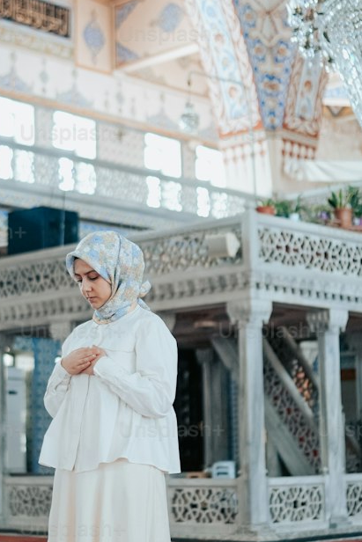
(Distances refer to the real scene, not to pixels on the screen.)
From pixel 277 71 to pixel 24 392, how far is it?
509 cm

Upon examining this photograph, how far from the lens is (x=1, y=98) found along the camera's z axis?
12436 millimetres

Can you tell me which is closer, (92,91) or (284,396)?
(284,396)

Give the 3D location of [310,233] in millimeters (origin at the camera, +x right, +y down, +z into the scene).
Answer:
(829, -241, 7544)

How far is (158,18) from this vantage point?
1359 cm

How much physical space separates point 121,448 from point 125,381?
14 centimetres

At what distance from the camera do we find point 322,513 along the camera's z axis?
25.0 ft

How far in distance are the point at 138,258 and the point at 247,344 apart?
465cm

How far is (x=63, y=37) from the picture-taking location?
13255 mm

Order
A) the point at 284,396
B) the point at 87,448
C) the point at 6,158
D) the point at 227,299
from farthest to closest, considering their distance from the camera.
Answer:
the point at 6,158
the point at 284,396
the point at 227,299
the point at 87,448

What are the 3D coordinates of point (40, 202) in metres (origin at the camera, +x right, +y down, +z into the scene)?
(-1.32, -0.64, 10.83)

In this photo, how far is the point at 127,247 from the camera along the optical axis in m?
2.55

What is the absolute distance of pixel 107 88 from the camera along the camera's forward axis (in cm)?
1376

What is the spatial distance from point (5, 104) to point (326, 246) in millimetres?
5833

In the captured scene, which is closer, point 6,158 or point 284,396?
point 284,396

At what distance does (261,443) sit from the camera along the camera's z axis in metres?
7.14

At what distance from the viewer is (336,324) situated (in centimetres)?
772

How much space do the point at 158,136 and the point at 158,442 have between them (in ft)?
40.1

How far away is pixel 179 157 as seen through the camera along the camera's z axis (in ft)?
48.7

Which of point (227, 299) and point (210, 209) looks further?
point (210, 209)

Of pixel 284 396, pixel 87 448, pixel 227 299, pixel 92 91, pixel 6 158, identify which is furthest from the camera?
pixel 92 91

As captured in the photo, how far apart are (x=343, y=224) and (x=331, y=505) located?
6.41 feet

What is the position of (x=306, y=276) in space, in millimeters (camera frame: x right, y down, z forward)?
(795, 36, 7489)
